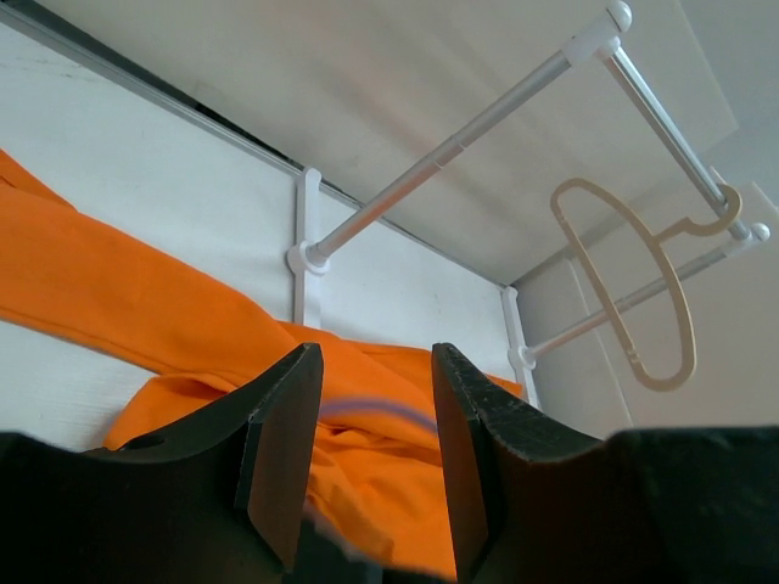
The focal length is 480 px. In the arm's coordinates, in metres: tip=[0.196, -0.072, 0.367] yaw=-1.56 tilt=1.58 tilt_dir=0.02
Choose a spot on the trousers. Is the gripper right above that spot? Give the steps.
Trousers: pixel (122, 280)
Where the gripper would land: (79, 549)
Offset right in the picture ≈ -0.055 m, ignoring height (the point only appears right of the landing spot because of the viewpoint)
Offset up in the picture ≈ 0.235 m
Picture right, in the arm's axes = (cos(yaw), sin(yaw)) = (cos(-1.56), sin(-1.56)) = (0.011, -1.000)
Picture up, in the arm's axes = (-sin(yaw), cos(yaw)) = (1.000, 0.011)
Move = offset right * picture right + offset up * picture up = -0.055 * (0.011, -1.000) + 0.235 * (1.000, 0.011) = (0.234, 0.058) m
Goal = tip + move = (0.196, -0.072) + (0.234, 0.058) = (0.430, -0.014) m
Distance to move = sqrt(0.234^2 + 0.058^2) = 0.241 m
Lined up (within 0.02 m)? 0.241 >= 0.02, so no
